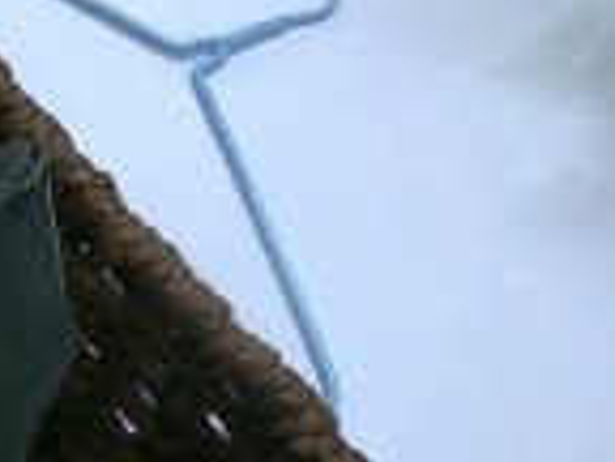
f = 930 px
Input: What distance separates pixel <40, 352> from the camera in inches? Answer in a sentence.
Output: Measured from the camera, pixel <40, 352> is 4.1 inches away.
Input: For my depth test, please say which of pixel <365, 228> and pixel <74, 421> is the farther object. Answer in a sentence.
Output: Of pixel <365, 228> and pixel <74, 421>, the more remote from the camera is pixel <365, 228>.
Input: Please tell me the depth of pixel <57, 44> as seen from the camera. [inches] Answer in a sentence.
Output: The camera sees pixel <57, 44> at a depth of 12.7 inches.
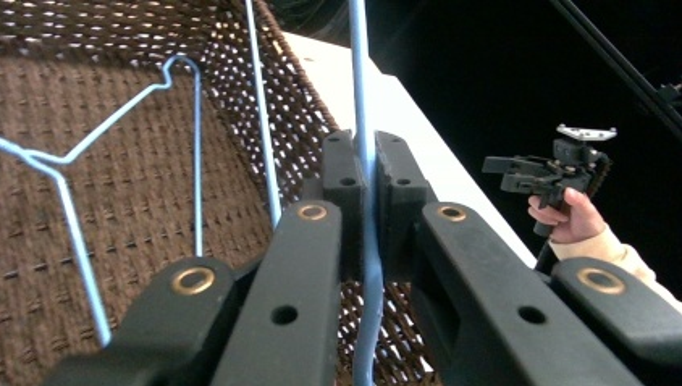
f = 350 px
Input: What distance separates pixel <668, 218> from the camera in inches? Answer in a sentence.
Output: Measured from the camera, pixel <668, 218> is 40.8 inches away.
Input: For my depth test, please say which of pixel <403, 236> and pixel <658, 73> is the farther object. Answer in a sentence.
Output: Of pixel <403, 236> and pixel <658, 73>, the more remote from the camera is pixel <658, 73>.
Input: Please tell me the depth of pixel <658, 205> as seen from the camera. [inches] Answer in a sentence.
Output: The camera sees pixel <658, 205> at a depth of 41.1 inches.
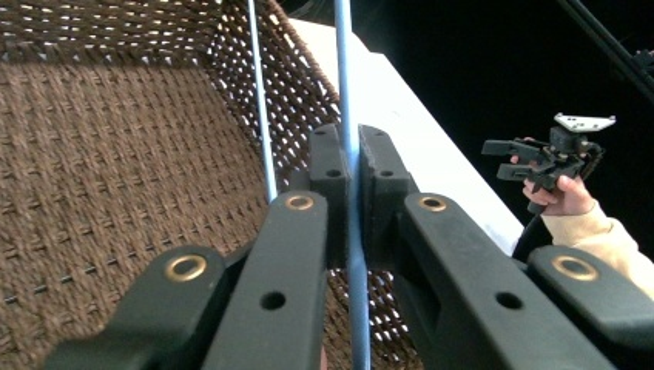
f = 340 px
Input: What distance separates pixel <3, 221> from the camera in inches? Answer in a sentence.
Output: Measured from the camera, pixel <3, 221> is 7.6 inches away.
Input: For my depth test, please say which of pixel <537, 16> and pixel <300, 142> is the farther object. Answer in a sentence.
Output: Of pixel <537, 16> and pixel <300, 142>, the more remote from the camera is pixel <537, 16>.
Input: Please tell me the depth of pixel <110, 168> as seen from the camera. [inches] Answer in a sentence.
Output: The camera sees pixel <110, 168> at a depth of 9.7 inches.
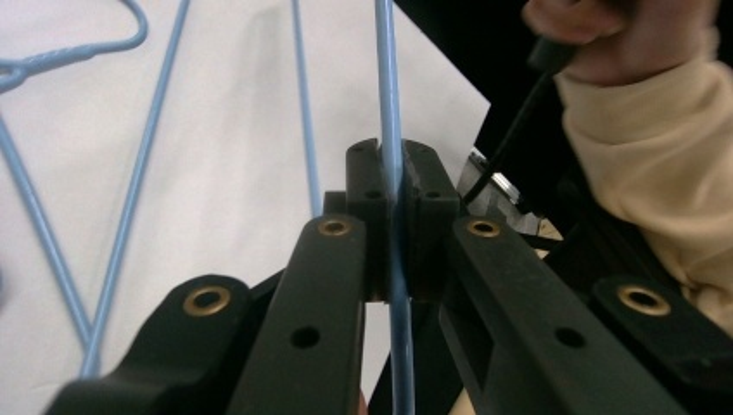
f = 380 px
Input: What distance separates pixel <469, 365> from the camera in inches? Answer in a sentence.
Output: Measured from the camera, pixel <469, 365> is 3.0 inches away.
Input: For my depth test, please say which of pixel <151, 300> and pixel <178, 59> is the farther object. Answer in a sentence.
Output: Of pixel <151, 300> and pixel <178, 59>, the more remote from the camera is pixel <178, 59>.
Input: Please tell me the depth of pixel <465, 268> as seen from the camera. [inches] Answer in a sentence.
Output: The camera sees pixel <465, 268> at a depth of 2.9 inches.
